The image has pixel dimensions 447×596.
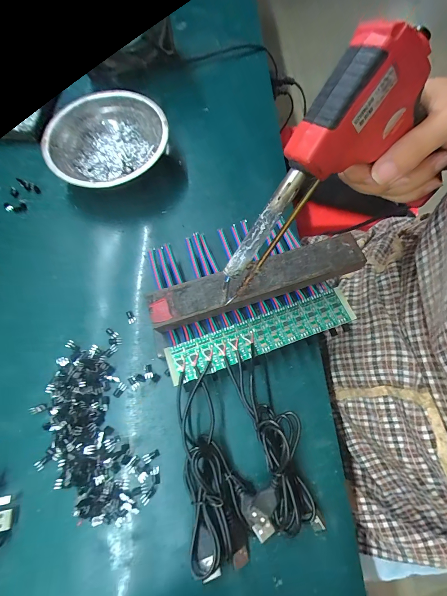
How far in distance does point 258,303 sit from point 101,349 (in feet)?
0.484

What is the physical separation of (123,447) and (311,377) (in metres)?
0.167

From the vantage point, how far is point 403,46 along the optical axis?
15.6cm

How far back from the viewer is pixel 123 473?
22.7 centimetres

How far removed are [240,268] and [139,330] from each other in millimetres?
119

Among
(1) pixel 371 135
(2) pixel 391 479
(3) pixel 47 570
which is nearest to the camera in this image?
(1) pixel 371 135

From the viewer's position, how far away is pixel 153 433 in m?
0.240

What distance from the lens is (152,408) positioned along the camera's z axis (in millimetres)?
247

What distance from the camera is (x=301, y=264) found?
0.825 feet

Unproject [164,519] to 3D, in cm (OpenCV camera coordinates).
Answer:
(-4.4, 16.7, 21.9)

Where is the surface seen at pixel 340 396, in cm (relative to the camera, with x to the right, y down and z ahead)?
(12.4, 10.4, 30.9)

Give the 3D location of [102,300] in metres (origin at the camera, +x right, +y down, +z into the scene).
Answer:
(-0.116, 0.003, 0.279)

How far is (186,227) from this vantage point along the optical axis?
307 millimetres

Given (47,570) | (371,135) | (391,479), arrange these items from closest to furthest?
(371,135), (47,570), (391,479)

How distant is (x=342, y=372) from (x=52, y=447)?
276 mm

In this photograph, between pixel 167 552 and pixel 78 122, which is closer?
pixel 167 552

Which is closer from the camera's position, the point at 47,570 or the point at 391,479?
the point at 47,570

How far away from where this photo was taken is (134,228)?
30.4 cm

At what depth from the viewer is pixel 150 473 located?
22.8 cm

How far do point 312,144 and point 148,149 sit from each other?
8.66 inches

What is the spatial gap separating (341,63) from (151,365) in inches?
9.91

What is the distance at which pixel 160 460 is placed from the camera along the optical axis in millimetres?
232

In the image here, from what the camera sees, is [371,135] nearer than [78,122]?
Yes
